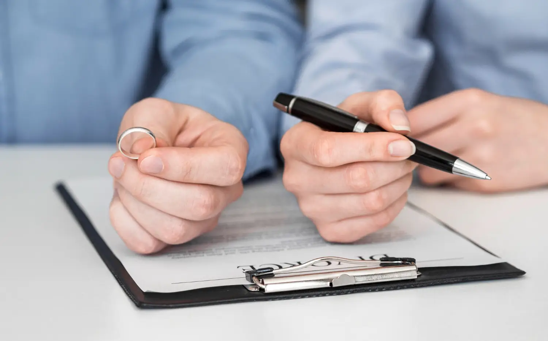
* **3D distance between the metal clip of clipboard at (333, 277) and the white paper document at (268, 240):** 76 mm
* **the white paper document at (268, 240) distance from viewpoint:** 455 mm
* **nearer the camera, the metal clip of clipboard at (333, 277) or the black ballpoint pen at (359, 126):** The metal clip of clipboard
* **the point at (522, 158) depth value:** 543 mm
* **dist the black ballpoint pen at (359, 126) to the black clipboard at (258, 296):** 132 mm
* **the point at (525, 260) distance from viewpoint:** 433 mm
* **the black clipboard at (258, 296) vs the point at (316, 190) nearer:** The black clipboard at (258, 296)
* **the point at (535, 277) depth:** 412 mm
